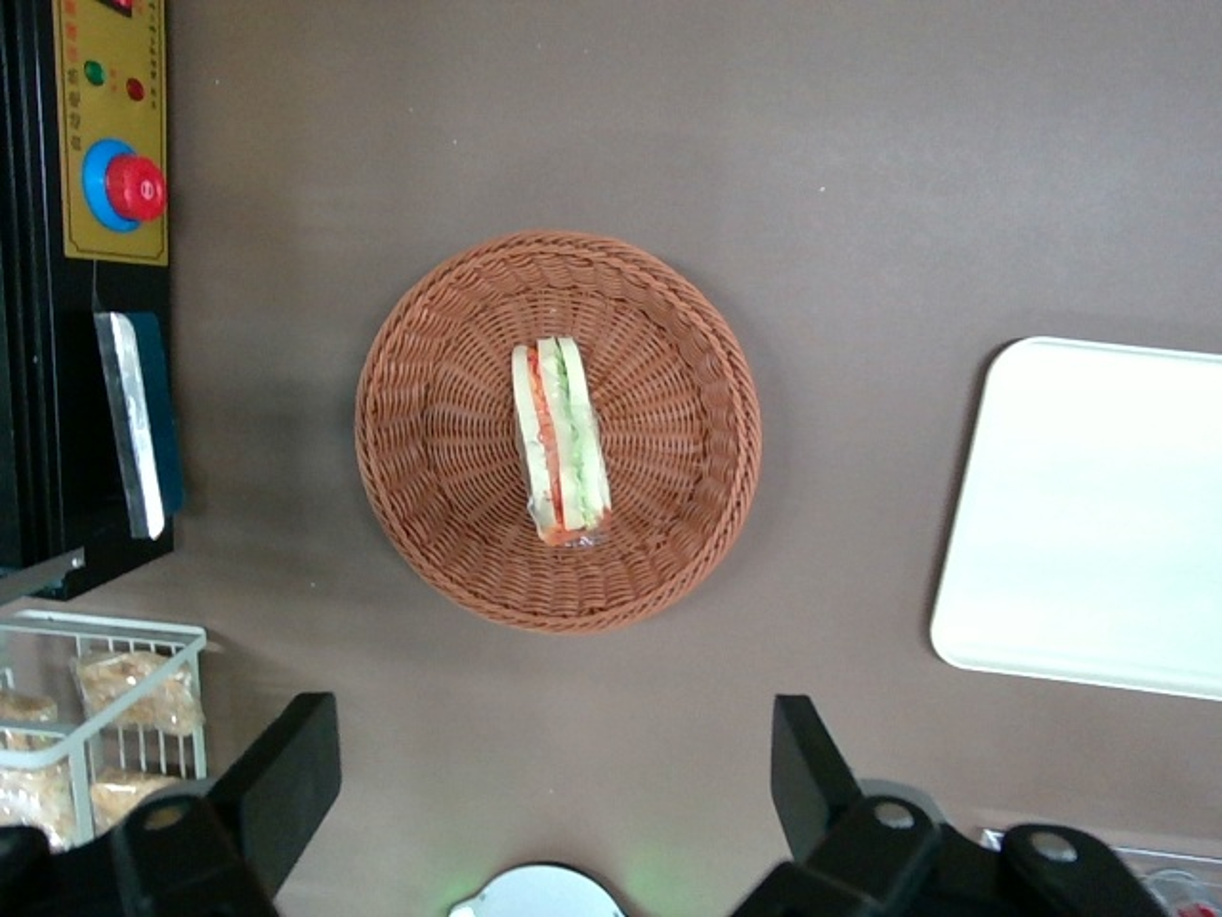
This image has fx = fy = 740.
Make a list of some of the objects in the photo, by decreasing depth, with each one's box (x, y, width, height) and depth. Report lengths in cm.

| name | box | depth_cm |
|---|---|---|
| white wire basket | [0, 609, 206, 237] | 67.0 |
| packaged bread | [90, 768, 89, 65] | 65.5 |
| packaged bread | [74, 651, 130, 85] | 63.3 |
| white rectangular tray | [932, 338, 290, 361] | 56.5 |
| round brown wicker basket | [355, 231, 407, 401] | 55.4 |
| wrapped sandwich | [512, 336, 99, 210] | 48.2 |

